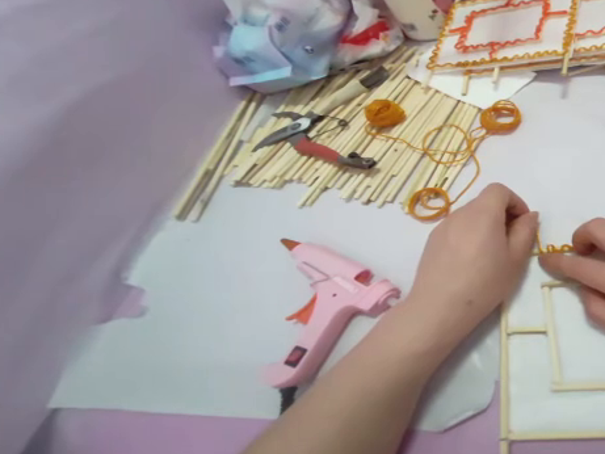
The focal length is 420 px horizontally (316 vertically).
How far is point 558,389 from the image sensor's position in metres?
0.241

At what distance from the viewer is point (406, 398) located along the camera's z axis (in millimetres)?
271

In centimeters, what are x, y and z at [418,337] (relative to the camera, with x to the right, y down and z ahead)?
(6.3, 8.6, 25.7)

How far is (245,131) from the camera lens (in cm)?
57.1

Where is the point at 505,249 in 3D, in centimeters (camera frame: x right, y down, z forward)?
(12.1, 2.4, 25.8)

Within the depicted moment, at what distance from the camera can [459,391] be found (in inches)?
11.20

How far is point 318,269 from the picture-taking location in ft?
1.219

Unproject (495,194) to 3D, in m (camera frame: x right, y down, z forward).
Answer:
(0.120, -0.025, 0.269)

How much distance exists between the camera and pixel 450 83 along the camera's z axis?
430 millimetres

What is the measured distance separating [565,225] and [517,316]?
9.5 centimetres

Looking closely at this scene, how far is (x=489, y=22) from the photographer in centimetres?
42.1

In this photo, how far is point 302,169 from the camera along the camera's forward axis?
48.4cm

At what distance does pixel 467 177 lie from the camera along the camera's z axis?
1.184ft
